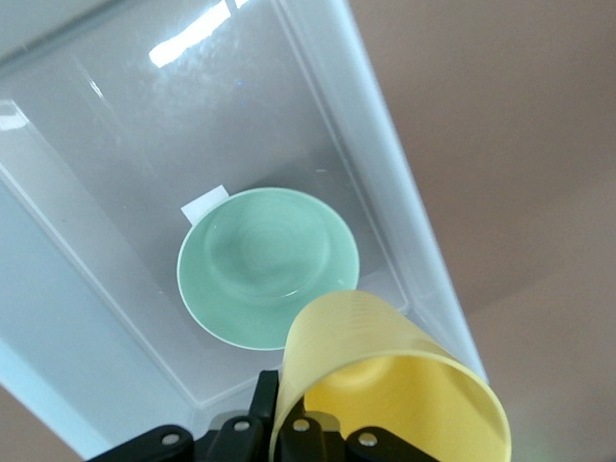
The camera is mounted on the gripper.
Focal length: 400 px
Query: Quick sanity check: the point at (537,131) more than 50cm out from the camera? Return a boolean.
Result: false
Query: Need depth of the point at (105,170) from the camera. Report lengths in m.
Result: roughly 0.275m
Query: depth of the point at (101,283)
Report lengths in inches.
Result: roughly 12.0in
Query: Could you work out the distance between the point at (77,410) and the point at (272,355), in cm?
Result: roughly 15.4cm
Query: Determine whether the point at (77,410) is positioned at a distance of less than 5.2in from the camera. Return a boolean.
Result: false
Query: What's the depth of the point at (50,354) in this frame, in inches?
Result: roughly 9.5in
